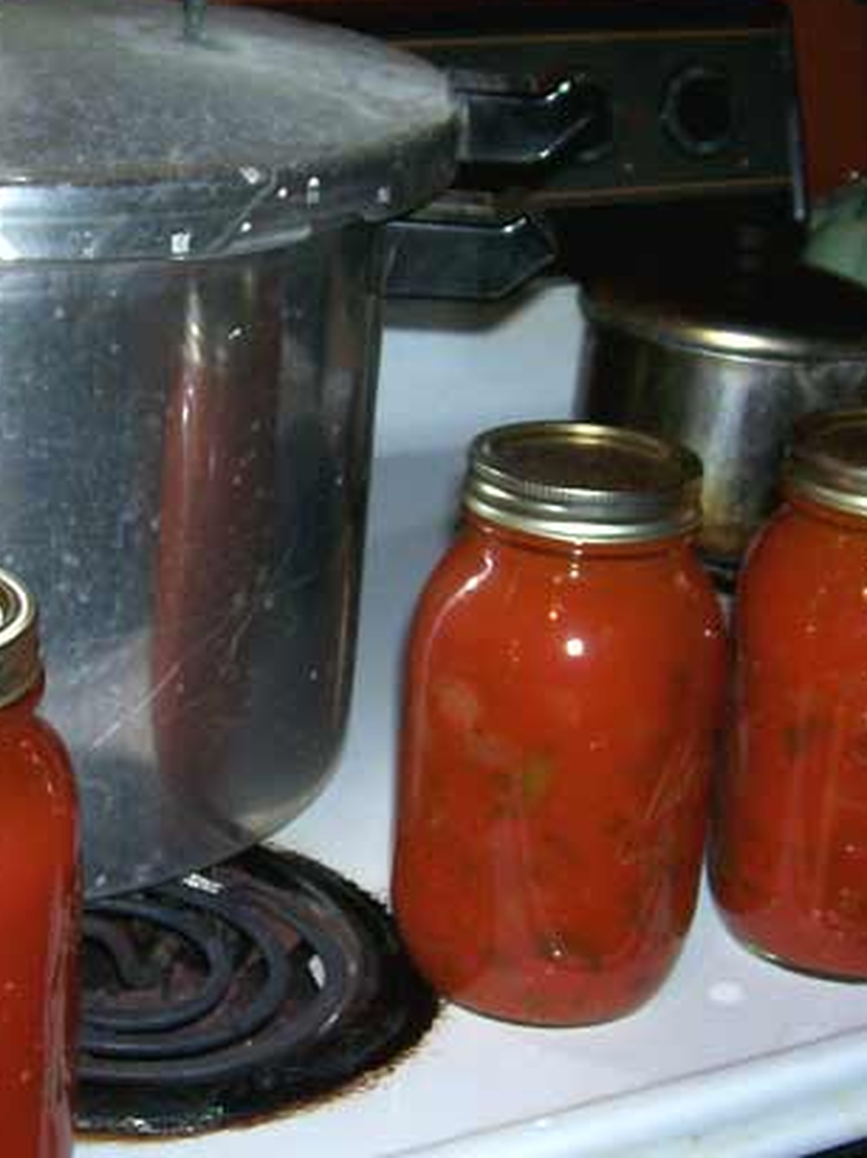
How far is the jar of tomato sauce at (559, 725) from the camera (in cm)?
69.9
